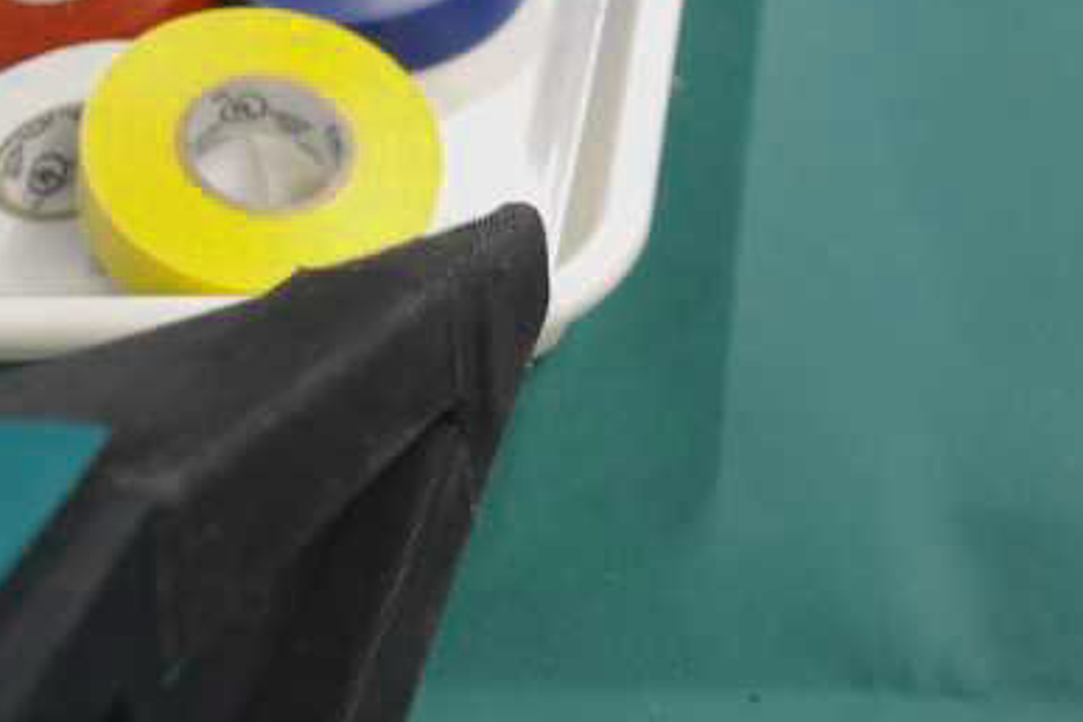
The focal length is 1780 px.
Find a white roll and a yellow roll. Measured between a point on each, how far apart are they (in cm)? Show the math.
White roll: at (4, 144), depth ≈ 40.2 cm
Yellow roll: at (258, 146), depth ≈ 38.9 cm
Gap across the image ≈ 6.2 cm
Depth gap = 40.2 − 38.9 = 1.3 cm
Straight-line distance = √(gap across the image² + depth gap²) = √(6.2² + 1.3²) = 6.3 cm
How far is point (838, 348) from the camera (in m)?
0.38
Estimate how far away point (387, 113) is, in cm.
39.4
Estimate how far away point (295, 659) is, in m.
0.13
